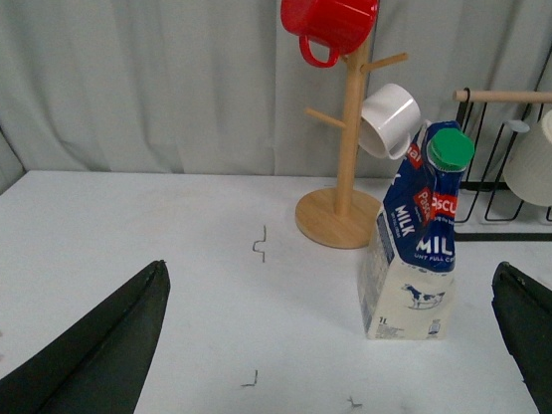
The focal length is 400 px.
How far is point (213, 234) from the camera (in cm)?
51.4
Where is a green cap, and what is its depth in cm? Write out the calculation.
Location: (452, 149)
Edge pixels: (434, 137), (467, 164)
Span in the image = sqrt((467 - 434)**2 + (164 - 137)**2) = 43 px
Real span ~ 3.0 cm
Distance = focal length * real span / span in the image = 400 * 3.0 / 43 = 27.9 cm
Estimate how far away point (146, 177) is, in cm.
63.4
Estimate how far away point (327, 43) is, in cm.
38.3
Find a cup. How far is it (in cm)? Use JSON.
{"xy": [328, 6], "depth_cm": 35.0}
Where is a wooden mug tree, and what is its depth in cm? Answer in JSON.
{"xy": [337, 217], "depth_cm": 52.5}
